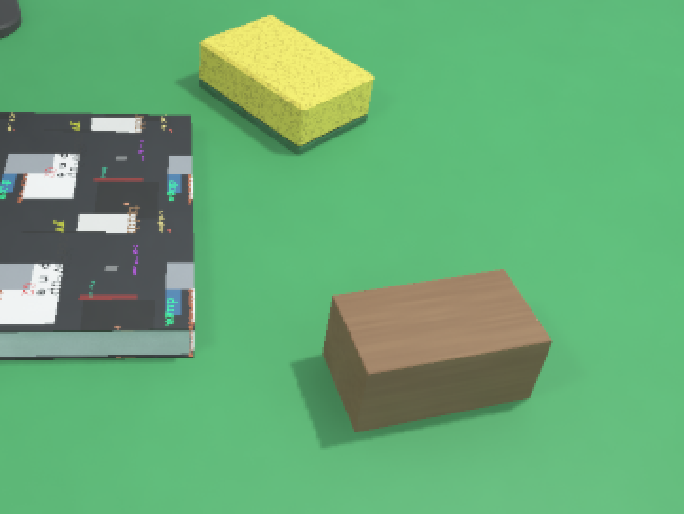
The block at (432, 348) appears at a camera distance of 37.6 cm.
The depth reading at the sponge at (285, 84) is 52.1 cm.
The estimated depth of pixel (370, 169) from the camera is 52.8 cm.
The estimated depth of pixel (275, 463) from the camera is 37.2 cm.
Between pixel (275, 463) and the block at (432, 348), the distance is 8.1 cm.
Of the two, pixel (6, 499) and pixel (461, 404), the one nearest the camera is pixel (6, 499).
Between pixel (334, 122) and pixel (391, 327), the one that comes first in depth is pixel (391, 327).
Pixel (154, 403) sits 38.5 cm from the camera.
